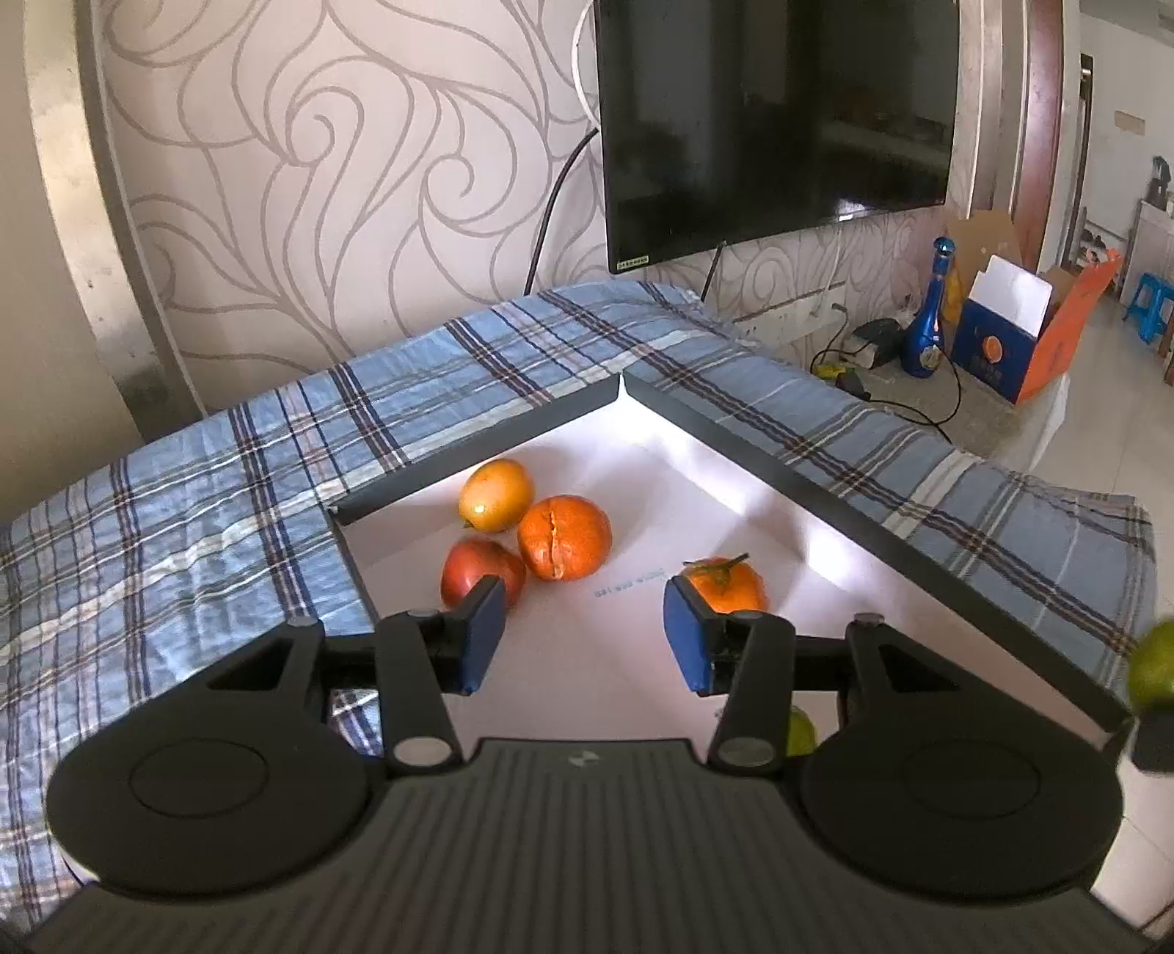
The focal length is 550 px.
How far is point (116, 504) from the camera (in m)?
0.274
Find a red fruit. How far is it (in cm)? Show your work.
Position in the image: (475, 558)
Edge pixels: (442, 570), (525, 576)
Size in pixels = √((525 - 442)² + (576 - 570)²) = 83 px
Real size ≈ 3.3 cm
Depth = focal length × real size / size in pixels = 550 × 3.3 / 83 = 21.9 cm
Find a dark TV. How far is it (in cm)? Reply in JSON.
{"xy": [752, 117], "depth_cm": 54.4}
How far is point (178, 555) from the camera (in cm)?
26.0
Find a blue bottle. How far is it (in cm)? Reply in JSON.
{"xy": [923, 356], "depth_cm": 98.9}
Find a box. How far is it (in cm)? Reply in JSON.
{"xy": [585, 664], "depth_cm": 20.3}
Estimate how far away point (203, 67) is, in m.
0.284
